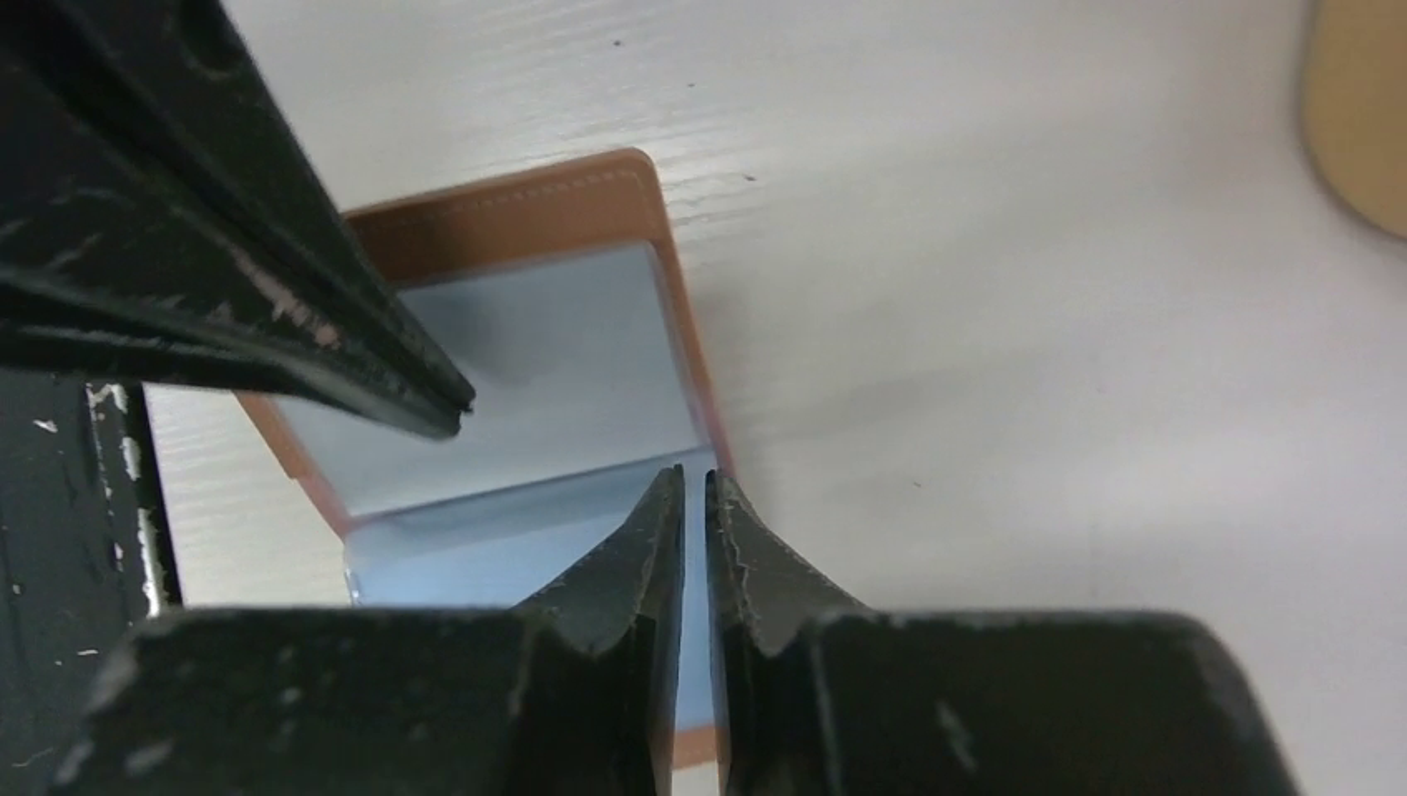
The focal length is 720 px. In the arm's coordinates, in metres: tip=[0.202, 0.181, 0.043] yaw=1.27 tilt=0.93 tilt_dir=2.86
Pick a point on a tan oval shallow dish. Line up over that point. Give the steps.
Tan oval shallow dish: pixel (1356, 67)
Going straight down, the gripper lands at: (696, 470)
Gap right in the picture: about 0.149 m
Gap up in the picture: about 0.093 m
Picture right, in the arm's axes = (cos(yaw), sin(yaw)) = (cos(1.27), sin(1.27)) = (0.296, 0.955)
Picture up, in the arm's axes = (-sin(yaw), cos(yaw)) = (-0.955, 0.296)
Move = gap right * picture right + gap up * picture up = 0.149 * (0.296, 0.955) + 0.093 * (-0.955, 0.296) = (-0.045, 0.170) m
New position = tip + move = (0.202, 0.181) + (-0.045, 0.170) = (0.157, 0.351) m
Distance to move = sqrt((-0.045)^2 + 0.170^2) = 0.176 m
Lined up to begin with (within 0.02 m)? 0.176 >= 0.02, so no
